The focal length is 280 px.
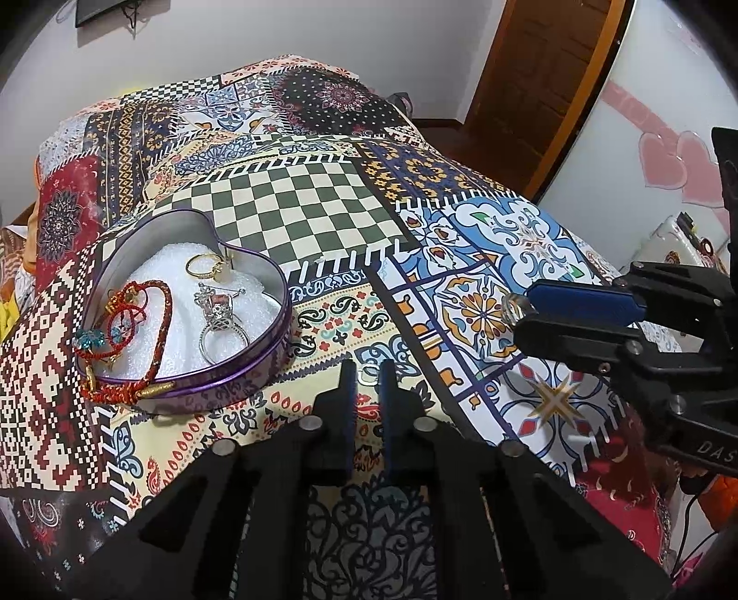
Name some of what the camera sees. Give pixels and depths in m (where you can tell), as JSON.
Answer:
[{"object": "gold ring", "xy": [205, 267]}, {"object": "wooden door", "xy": [544, 60]}, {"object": "red cord bracelet", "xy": [139, 323]}, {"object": "small silver ring", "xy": [368, 375]}, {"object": "purple heart-shaped tin", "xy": [194, 369], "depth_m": 0.086}]

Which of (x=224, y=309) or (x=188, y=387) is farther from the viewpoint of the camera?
(x=224, y=309)

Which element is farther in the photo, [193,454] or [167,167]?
[167,167]

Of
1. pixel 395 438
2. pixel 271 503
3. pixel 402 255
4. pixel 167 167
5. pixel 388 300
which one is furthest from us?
pixel 167 167

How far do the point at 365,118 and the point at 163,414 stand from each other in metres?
0.556

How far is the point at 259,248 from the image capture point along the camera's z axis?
156 millimetres

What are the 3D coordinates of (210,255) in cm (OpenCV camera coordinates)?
(-7.7, -2.0, 12.0)

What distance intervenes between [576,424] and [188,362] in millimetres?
177

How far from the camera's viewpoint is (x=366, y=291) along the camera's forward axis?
15.1 cm

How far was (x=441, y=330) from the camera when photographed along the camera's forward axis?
0.144 m

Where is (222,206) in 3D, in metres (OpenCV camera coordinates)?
(-0.098, -0.060, 0.162)

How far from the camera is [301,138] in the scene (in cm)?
26.9

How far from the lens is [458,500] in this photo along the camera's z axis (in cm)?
4.9

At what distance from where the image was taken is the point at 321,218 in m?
0.176

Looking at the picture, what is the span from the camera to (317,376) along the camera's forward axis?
4.75 inches

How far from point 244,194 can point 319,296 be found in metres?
0.096

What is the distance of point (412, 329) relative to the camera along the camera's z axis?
0.465 ft

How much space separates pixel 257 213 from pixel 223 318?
9.0 cm
